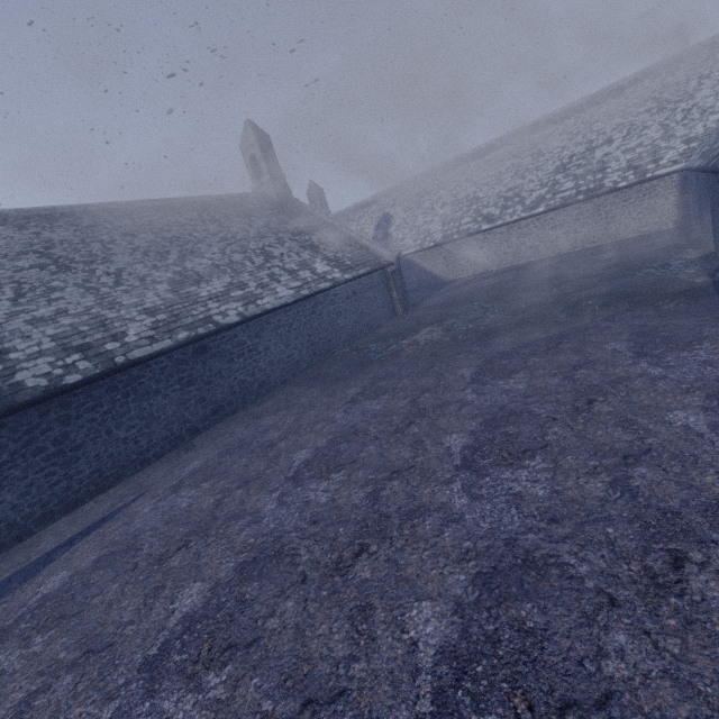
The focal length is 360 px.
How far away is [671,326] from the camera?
817cm

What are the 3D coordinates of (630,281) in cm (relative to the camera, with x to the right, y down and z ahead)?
(943, -271, 1249)

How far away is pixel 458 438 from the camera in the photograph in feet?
21.4

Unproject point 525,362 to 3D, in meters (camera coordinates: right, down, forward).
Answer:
(4.06, 0.07, 8.81)

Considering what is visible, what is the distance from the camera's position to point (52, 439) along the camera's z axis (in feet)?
28.3

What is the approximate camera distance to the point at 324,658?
3.57 meters

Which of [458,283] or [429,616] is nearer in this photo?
[429,616]

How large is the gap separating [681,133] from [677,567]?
25.5 meters

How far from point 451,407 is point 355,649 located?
5.05 m

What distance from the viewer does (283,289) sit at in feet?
48.6

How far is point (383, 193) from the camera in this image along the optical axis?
35031 mm

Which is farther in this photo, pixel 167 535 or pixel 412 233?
pixel 412 233

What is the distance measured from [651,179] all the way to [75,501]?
28.1 metres

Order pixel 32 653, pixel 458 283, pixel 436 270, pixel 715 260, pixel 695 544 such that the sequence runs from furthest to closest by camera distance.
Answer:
pixel 436 270, pixel 458 283, pixel 715 260, pixel 32 653, pixel 695 544

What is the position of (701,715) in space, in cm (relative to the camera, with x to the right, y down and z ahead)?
(231, 240, 243)

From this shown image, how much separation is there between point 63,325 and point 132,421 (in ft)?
11.0

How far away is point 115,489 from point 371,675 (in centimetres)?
883

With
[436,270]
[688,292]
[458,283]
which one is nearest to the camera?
[688,292]

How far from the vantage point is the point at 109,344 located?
10070 millimetres

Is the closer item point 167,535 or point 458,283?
point 167,535

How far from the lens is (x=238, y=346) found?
41.4 ft

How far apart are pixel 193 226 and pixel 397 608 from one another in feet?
56.3

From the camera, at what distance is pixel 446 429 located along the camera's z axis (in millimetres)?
6969
